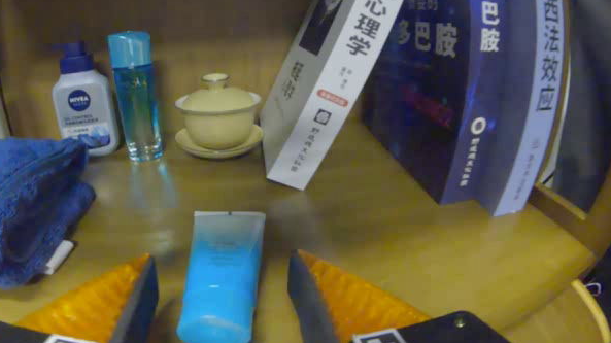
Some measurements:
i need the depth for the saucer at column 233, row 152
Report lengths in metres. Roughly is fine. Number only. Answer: 0.30
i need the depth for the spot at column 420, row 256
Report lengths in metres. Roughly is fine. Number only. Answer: 0.20
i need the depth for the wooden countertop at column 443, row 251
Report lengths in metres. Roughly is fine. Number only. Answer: 0.20
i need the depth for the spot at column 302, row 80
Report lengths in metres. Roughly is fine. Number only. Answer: 0.26
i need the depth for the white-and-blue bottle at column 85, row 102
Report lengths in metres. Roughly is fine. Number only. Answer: 0.27
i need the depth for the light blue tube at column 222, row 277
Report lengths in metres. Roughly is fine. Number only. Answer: 0.14
